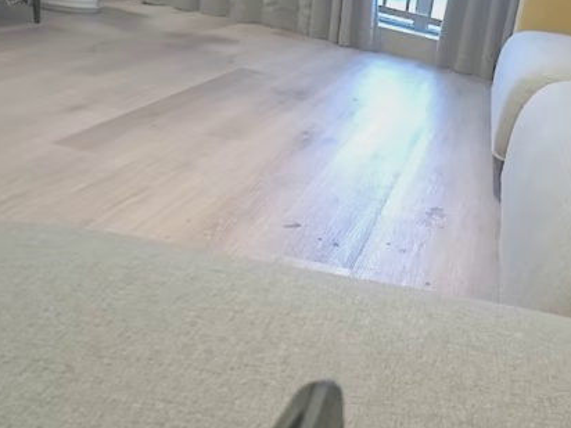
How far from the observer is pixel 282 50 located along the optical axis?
10.515 feet

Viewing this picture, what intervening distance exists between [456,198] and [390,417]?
1.510 metres

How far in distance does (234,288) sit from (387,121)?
2.038 meters

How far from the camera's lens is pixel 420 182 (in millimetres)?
1770

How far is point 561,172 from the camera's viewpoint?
2.787ft

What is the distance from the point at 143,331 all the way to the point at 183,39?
2.851 m

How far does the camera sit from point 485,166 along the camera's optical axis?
6.616 ft

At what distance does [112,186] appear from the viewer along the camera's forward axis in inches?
58.57

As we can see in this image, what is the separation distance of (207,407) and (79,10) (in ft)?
10.496

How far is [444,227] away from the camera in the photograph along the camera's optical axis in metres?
1.496

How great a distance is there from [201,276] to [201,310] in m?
0.048

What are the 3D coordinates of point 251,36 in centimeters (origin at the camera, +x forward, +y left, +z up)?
(338.8, 12.6, 78.2)

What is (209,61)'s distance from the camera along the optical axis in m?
2.744

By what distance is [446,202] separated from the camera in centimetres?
165.8

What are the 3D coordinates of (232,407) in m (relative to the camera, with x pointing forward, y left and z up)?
(0.256, 0.020, -0.072)

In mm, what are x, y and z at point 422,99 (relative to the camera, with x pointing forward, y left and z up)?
(2726, -530, 450)

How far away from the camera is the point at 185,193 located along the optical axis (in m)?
1.506

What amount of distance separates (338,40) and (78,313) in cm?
348.1
